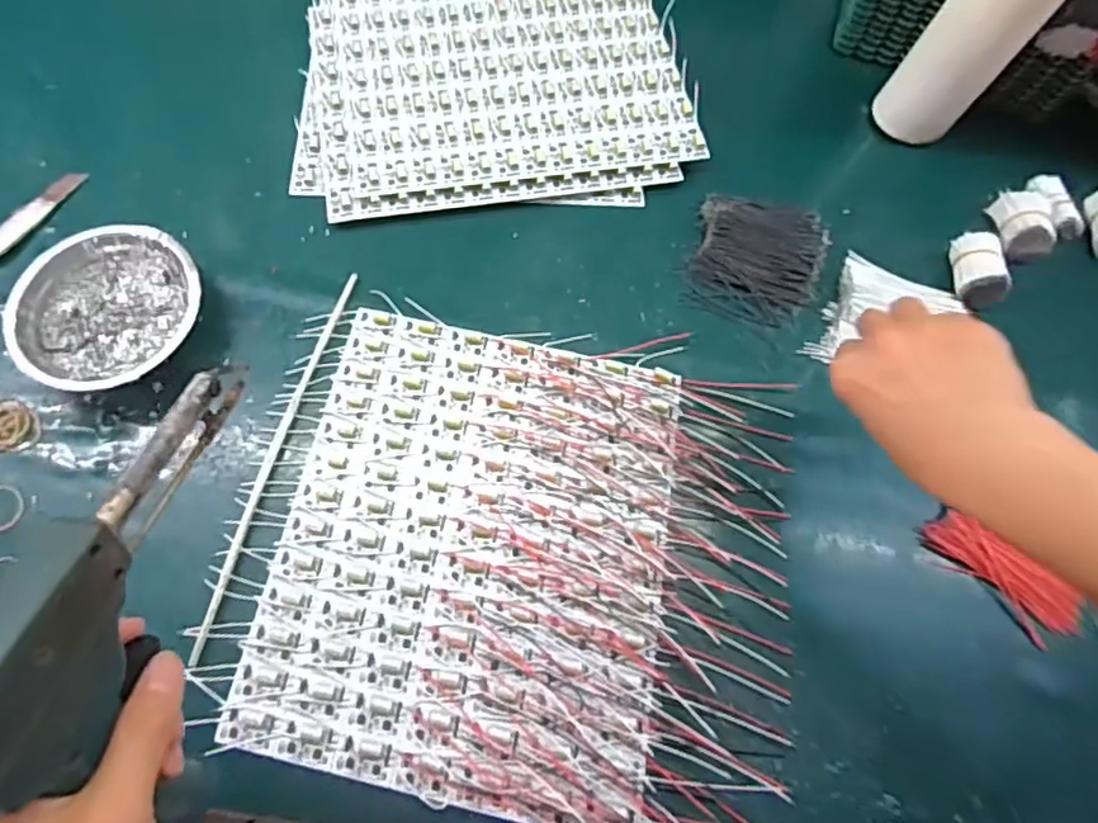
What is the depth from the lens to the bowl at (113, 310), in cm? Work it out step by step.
Opposite edges: (2, 310), (199, 310)
Physical size across the line of sight ≈ 14.4 cm
Size in pixels = 199 − 2 = 197 px
Focal length ≈ 710 px
Depth = focal length × physical size ÷ size in pixels = 710 × 14.4 ÷ 197 = 51.9 cm
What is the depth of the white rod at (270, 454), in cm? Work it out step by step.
Opposite edges: (350, 276), (187, 667)
Physical size across the line of sight ≈ 29.1 cm
Size in pixels = √((350 − 187)² + (667 − 276)²) = 424 px
Depth = focal length × physical size ÷ size in pixels = 710 × 29.1 ÷ 424 = 48.7 cm
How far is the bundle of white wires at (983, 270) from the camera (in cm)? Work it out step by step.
Opposite edges: (967, 232), (988, 306)
Physical size across the line of sight ≈ 6.0 cm
Size in pixels = √((988 − 967)² + (306 − 232)²) = 77 px
Depth = focal length × physical size ÷ size in pixels = 710 × 6.0 ÷ 77 = 55.3 cm
